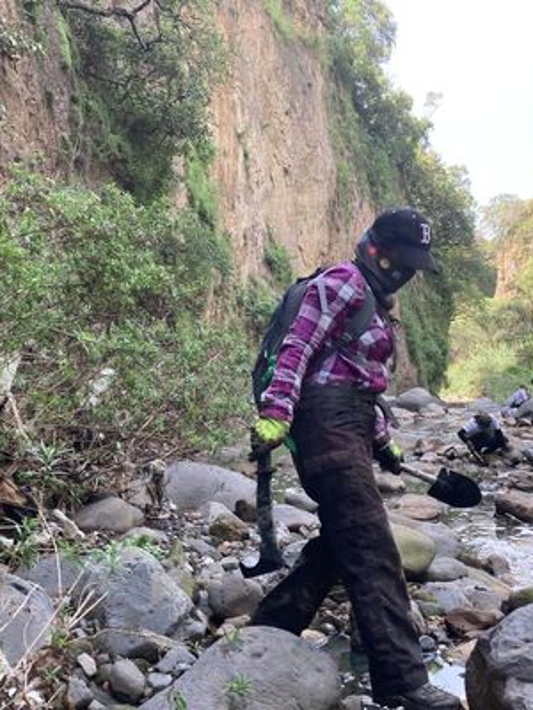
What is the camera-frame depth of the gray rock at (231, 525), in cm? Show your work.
Edge pixels: (208, 528), (249, 528)
Actual span parallel to the image plane ≈ 25.5 cm
Span in the image = 249 - 208 = 41 px
Focal length ≈ 810 px
Depth = focal length * actual span / span in the image = 810 * 25.5 / 41 = 503.8 cm
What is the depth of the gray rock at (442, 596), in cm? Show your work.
Edge pixels: (419, 601), (465, 592)
Actual span parallel to the image plane ≈ 23.2 cm
Span in the image = sqrt((465 - 419)^2 + (601 - 592)^2) = 47 px
Depth = focal length * actual span / span in the image = 810 * 23.2 / 47 = 399.8 cm
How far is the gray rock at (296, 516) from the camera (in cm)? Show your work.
Edge pixels: (273, 513), (319, 526)
Actual span parallel to the image plane ≈ 33.1 cm
Span in the image = sqrt((319 - 273)^2 + (526 - 513)^2) = 48 px
Depth = focal length * actual span / span in the image = 810 * 33.1 / 48 = 558.6 cm
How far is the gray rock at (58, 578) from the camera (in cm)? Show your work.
Edge pixels: (18, 575), (89, 575)
Actual span parallel to the image plane ≈ 28.3 cm
Span in the image = 89 - 18 = 71 px
Depth = focal length * actual span / span in the image = 810 * 28.3 / 71 = 322.9 cm
